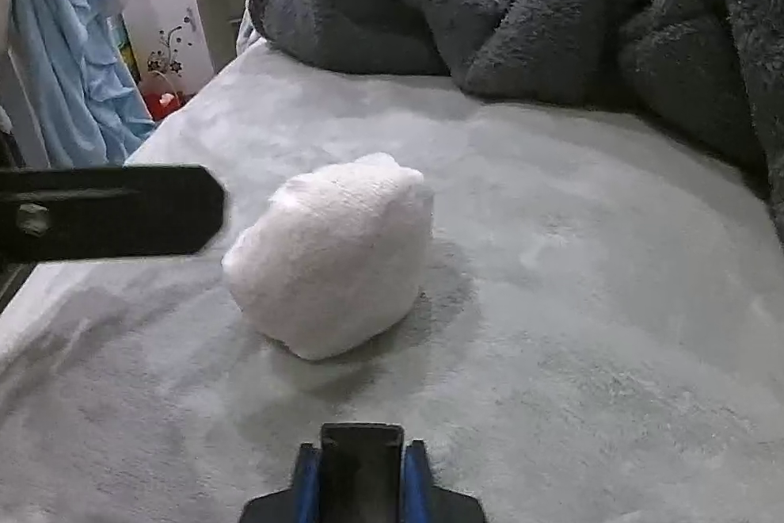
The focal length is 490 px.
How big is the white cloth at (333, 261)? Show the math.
Real span ≈ 6.3 cm
Opposite edges: (272, 337), (409, 169)
Span in the image = √((409 − 272)² + (337 − 169)²) = 217 px
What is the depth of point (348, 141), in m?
0.264
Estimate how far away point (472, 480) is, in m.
0.118
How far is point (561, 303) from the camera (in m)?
0.158
